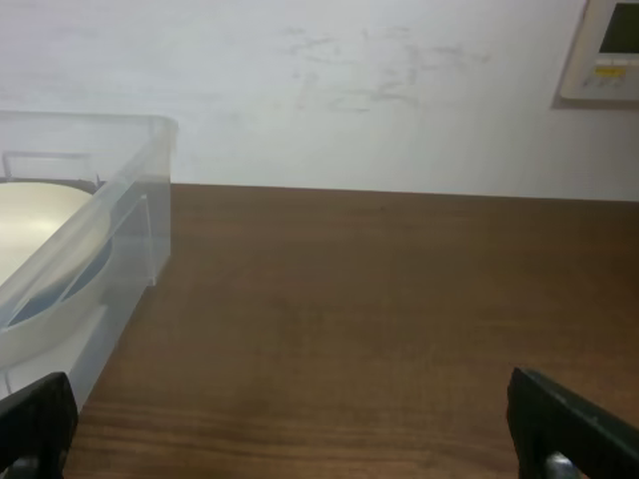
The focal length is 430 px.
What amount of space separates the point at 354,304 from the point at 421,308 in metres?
0.060

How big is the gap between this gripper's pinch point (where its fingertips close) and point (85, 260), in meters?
0.202

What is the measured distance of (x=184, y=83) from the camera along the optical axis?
543 millimetres

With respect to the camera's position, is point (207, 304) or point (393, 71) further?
point (393, 71)

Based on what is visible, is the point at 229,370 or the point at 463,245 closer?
the point at 229,370

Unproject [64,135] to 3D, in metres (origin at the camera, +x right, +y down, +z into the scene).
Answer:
(-0.250, -0.103, 0.401)

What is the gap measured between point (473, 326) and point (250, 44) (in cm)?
40.7

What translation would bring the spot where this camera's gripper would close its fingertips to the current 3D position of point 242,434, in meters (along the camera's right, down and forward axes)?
(-0.040, 0.090, 0.178)

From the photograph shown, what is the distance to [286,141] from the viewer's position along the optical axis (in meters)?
0.588

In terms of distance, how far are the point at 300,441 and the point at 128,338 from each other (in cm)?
16.1

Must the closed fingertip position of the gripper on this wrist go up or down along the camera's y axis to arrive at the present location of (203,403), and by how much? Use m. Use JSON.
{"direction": "down", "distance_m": 0.078}

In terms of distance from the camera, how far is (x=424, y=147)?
60.1cm

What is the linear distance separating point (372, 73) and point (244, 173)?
0.216 metres

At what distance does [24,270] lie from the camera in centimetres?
19.2

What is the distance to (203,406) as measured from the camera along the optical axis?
28.7cm

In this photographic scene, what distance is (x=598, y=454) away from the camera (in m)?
0.072

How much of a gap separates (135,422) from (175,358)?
0.191 feet

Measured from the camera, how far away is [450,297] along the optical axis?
41.8cm

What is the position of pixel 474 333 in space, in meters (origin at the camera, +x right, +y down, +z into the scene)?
(0.129, 0.079, 0.375)

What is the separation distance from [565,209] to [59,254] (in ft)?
2.032

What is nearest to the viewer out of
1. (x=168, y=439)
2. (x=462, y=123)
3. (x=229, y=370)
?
(x=168, y=439)

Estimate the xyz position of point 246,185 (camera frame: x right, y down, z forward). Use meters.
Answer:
(-0.105, -0.077, 0.612)

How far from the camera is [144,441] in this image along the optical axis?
0.260m

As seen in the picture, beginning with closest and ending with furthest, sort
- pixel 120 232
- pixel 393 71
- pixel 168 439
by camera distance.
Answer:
pixel 168 439 → pixel 120 232 → pixel 393 71

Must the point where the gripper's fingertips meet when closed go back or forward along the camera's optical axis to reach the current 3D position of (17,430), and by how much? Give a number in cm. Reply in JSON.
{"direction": "back", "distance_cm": 2.3}

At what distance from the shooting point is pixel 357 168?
2.007ft

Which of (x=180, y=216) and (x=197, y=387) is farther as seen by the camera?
(x=180, y=216)
